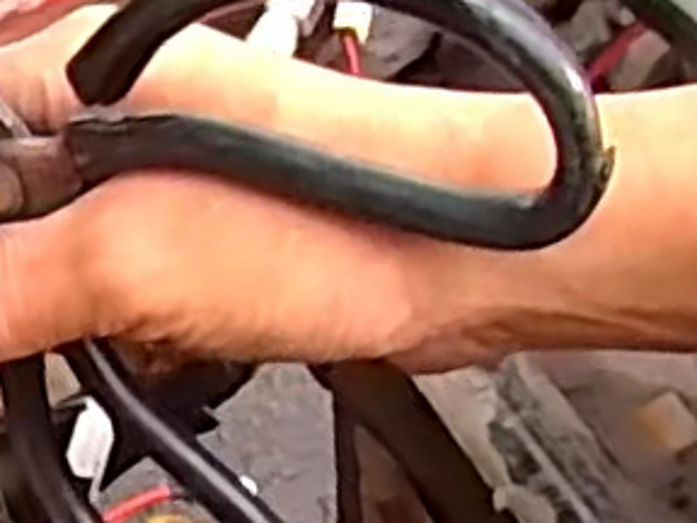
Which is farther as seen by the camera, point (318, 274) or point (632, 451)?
point (632, 451)

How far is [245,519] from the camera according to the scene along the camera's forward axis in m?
0.312

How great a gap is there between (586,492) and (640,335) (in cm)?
13.1

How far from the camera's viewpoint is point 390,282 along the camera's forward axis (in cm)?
26.1

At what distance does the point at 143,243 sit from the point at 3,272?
0.032 metres

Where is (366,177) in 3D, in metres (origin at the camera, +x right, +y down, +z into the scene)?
(0.003, -0.014, 0.251)

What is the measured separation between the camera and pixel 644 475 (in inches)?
17.18

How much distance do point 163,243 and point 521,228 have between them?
66 mm

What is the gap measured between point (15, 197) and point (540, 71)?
112 mm

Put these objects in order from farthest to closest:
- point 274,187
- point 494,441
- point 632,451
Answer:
point 632,451
point 494,441
point 274,187

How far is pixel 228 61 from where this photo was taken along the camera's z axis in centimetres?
27.4

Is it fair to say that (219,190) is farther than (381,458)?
No

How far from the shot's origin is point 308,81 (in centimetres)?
27.2

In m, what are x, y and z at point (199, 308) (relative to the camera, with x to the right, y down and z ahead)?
(-0.027, 0.008, 0.267)

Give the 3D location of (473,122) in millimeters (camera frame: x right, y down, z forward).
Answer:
(22, -24, 261)

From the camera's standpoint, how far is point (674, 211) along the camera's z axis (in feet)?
0.811

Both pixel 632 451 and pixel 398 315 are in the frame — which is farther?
pixel 632 451

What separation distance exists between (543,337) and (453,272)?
0.028m

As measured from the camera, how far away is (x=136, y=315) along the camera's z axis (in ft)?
0.884

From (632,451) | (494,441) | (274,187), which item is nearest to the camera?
(274,187)

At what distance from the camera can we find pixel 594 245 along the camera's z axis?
253 mm

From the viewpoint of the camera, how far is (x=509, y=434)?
0.401 metres

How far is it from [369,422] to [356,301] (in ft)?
0.648
